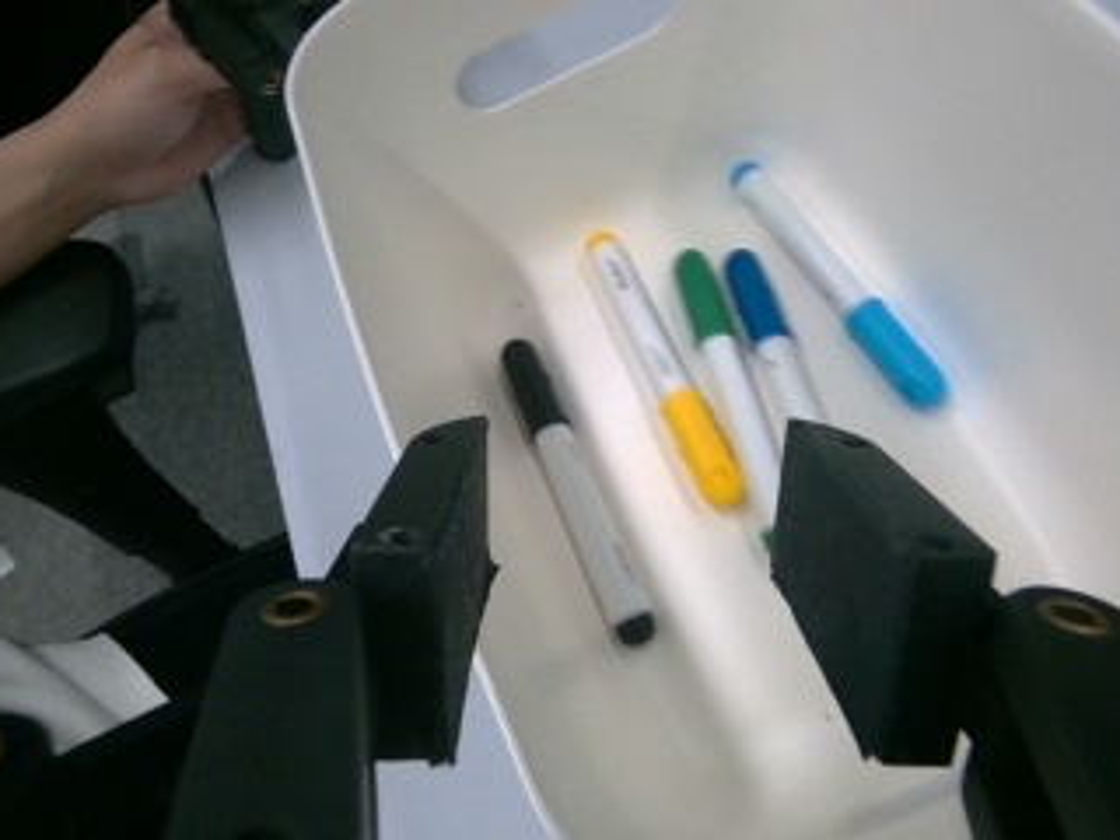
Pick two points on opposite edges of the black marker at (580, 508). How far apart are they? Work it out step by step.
Physical size ≈ 13.0 cm
Opposite edges: (506, 344), (639, 640)
Apparent size = √((639 - 506)² + (640 - 344)²) = 325 px
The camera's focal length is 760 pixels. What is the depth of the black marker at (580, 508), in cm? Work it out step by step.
Distance from the camera = focal length × physical size / apparent size = 760 × 13.0 / 325 = 30.4 cm
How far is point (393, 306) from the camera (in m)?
0.22
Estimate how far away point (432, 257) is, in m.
0.30
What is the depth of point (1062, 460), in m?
0.25
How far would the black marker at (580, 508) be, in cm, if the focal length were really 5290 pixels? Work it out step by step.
Distance from the camera = focal length × physical size / apparent size = 5290 × 13.0 / 325 = 211.6 cm
